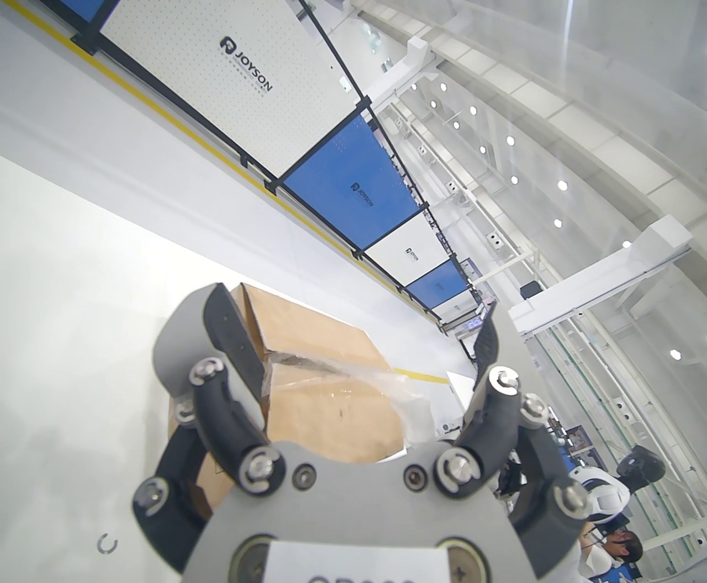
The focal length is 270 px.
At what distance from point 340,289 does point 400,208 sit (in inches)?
51.92

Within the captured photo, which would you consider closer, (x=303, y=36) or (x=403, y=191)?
(x=303, y=36)

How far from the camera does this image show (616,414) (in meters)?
5.070

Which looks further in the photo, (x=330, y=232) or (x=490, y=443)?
(x=330, y=232)

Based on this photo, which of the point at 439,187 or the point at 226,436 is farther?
the point at 439,187

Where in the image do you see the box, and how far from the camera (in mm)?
(325, 386), 349 mm

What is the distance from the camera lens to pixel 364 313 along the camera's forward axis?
295.8 cm

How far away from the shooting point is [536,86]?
4.428m

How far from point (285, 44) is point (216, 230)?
136.1 cm

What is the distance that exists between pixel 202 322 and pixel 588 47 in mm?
5804

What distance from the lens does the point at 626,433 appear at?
4.843 m

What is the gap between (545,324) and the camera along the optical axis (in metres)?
5.220

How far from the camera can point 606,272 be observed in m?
4.410

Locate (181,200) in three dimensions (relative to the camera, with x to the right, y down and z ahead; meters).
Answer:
(-1.044, -0.535, 1.495)

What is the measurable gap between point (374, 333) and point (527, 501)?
9.377 feet

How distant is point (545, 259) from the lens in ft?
18.713

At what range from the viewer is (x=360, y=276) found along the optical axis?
344.9 centimetres

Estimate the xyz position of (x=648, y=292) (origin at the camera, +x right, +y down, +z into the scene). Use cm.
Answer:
(539.6, 1.7, 454.3)
